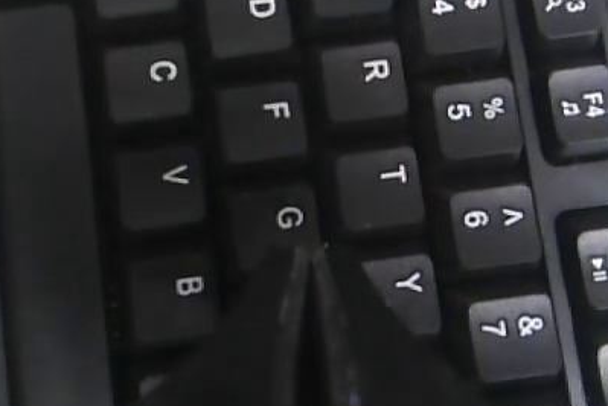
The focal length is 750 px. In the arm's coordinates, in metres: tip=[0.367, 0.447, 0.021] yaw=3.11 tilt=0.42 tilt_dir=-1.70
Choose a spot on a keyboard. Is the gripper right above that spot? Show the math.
Keyboard: at (203, 31)
Where the gripper would land: (304, 329)
Offset right in the image ≈ -0.019 m
Offset up in the image ≈ 0.051 m
Image right, in the arm's axes = (cos(yaw), sin(yaw)) = (cos(3.11), sin(3.11)) = (-1.000, 0.032)
Image up, in the arm's axes = (-sin(yaw), cos(yaw)) = (-0.032, -1.000)
Move = offset right × image right + offset up × image up = -0.019 × (-1.000, 0.032) + 0.051 × (-0.032, -1.000) = (0.017, -0.052) m
New position = tip + move = (0.367, 0.447) + (0.017, -0.052) = (0.384, 0.395) m
Length of the move = √(0.017² + (-0.052)²) = 0.055 m
Lined up (within 0.02 m)? 0.055 ≥ 0.02, so no
